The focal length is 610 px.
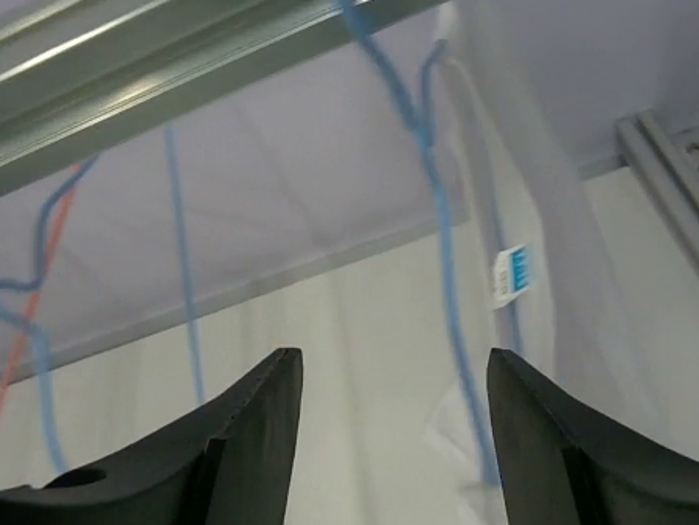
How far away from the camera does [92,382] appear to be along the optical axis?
2.597ft

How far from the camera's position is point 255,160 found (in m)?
0.62

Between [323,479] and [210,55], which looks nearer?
[210,55]

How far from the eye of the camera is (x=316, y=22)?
143 millimetres

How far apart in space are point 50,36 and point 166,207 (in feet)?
1.71

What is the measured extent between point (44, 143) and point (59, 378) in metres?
0.74

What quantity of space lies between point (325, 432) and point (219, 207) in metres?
0.26

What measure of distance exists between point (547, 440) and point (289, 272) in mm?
679

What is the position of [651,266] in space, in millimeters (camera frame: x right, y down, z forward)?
(303, 4, 585)

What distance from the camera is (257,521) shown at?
102mm

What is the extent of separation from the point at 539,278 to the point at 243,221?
1.584ft

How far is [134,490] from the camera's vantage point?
0.219 feet

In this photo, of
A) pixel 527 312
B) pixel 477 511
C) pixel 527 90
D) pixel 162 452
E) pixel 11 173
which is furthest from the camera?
pixel 527 90

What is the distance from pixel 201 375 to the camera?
0.73m

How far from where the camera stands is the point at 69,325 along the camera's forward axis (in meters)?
0.81

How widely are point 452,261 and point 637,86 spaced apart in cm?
26.1

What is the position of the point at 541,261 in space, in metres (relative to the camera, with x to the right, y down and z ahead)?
(0.081, 0.000, 0.252)

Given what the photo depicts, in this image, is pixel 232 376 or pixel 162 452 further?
pixel 232 376

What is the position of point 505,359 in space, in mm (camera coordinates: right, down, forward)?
(34, 21, 130)

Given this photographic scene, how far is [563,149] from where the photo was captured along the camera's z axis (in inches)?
26.07

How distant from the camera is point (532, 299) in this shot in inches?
9.87

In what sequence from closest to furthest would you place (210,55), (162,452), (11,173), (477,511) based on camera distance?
1. (162,452)
2. (210,55)
3. (11,173)
4. (477,511)

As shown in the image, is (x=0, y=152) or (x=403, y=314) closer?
(x=0, y=152)
